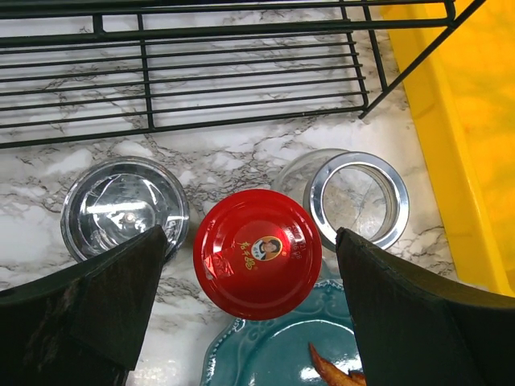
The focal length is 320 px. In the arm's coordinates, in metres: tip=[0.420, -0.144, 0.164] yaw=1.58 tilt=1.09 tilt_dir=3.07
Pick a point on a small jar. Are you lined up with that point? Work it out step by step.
Small jar: pixel (364, 200)
Going straight down, the gripper lands at: (244, 238)
Offset right in the picture ≈ 0.081 m
Offset up in the picture ≈ 0.027 m
Picture right, in the arm's axes = (cos(yaw), sin(yaw)) = (cos(1.58), sin(1.58)) = (-0.009, 1.000)
Picture up, in the arm's axes = (-sin(yaw), cos(yaw)) = (-1.000, -0.009)
Move = offset right * picture right + offset up * picture up = 0.081 * (-0.009, 1.000) + 0.027 * (-1.000, -0.009) = (-0.028, 0.081) m
New position = tip + move = (0.420, -0.144) + (-0.028, 0.081) = (0.392, -0.063) m
Distance to move = sqrt((-0.028)^2 + 0.081^2) = 0.086 m
Lined up (within 0.02 m)? 0.086 >= 0.02, so no
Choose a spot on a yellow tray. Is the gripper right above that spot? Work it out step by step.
Yellow tray: pixel (460, 92)
Going straight down, the gripper lands at: (244, 238)
Offset right in the picture ≈ 0.253 m
Offset up in the picture ≈ 0.173 m
Picture right, in the arm's axes = (cos(yaw), sin(yaw)) = (cos(1.58), sin(1.58)) = (-0.009, 1.000)
Picture up, in the arm's axes = (-sin(yaw), cos(yaw)) = (-1.000, -0.009)
Move = offset right * picture right + offset up * picture up = 0.253 * (-0.009, 1.000) + 0.173 * (-1.000, -0.009) = (-0.175, 0.251) m
New position = tip + move = (0.420, -0.144) + (-0.175, 0.251) = (0.245, 0.107) m
Distance to move = sqrt((-0.175)^2 + 0.251^2) = 0.306 m
Lined up (within 0.02 m)? 0.306 >= 0.02, so no
